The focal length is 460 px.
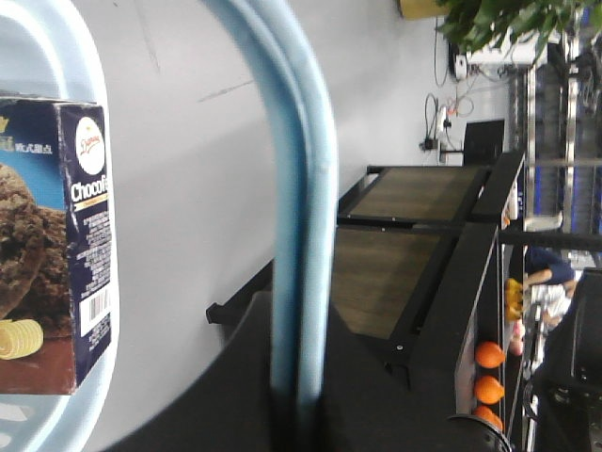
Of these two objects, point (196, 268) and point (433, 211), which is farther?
point (433, 211)

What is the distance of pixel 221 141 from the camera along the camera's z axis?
58.06 inches

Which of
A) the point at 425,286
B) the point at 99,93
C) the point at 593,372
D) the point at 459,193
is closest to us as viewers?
the point at 99,93

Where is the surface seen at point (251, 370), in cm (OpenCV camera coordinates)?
(-0.7, 2.9, 8.2)

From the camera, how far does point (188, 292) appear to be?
1.38m

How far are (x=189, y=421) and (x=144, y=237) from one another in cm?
122.0

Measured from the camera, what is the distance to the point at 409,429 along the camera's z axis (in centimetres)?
6.3

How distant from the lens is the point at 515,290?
7.270ft

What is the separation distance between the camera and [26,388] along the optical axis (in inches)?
9.50

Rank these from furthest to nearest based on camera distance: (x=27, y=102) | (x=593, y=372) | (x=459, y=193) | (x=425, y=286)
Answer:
1. (x=459, y=193)
2. (x=425, y=286)
3. (x=593, y=372)
4. (x=27, y=102)

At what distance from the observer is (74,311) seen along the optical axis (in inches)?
8.89

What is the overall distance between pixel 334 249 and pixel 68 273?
1.50 m

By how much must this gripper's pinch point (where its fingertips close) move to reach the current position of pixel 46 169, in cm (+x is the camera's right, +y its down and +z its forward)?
(-10.7, -4.6, 8.5)

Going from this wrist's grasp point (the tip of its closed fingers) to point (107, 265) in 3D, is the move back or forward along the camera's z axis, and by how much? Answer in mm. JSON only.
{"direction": "forward", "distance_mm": 104}

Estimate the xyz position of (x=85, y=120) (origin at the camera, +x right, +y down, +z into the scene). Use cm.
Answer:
(-8.7, -3.6, 19.8)

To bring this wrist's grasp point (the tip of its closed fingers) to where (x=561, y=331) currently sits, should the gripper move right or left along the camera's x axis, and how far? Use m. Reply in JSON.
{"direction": "right", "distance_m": 0.178}

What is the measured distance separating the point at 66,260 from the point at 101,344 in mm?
53

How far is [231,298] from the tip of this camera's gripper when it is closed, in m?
1.47

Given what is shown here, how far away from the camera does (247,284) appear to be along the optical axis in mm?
1623

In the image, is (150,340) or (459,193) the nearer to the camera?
(150,340)

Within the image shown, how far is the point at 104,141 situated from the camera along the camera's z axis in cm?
21.8

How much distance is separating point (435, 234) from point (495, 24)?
154.0 centimetres

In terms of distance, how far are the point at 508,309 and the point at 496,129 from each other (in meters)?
1.91

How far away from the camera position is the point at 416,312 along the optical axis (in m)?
1.27

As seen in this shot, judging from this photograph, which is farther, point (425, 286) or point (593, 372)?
point (425, 286)

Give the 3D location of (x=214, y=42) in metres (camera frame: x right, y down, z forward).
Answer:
(-0.230, -0.498, 1.430)
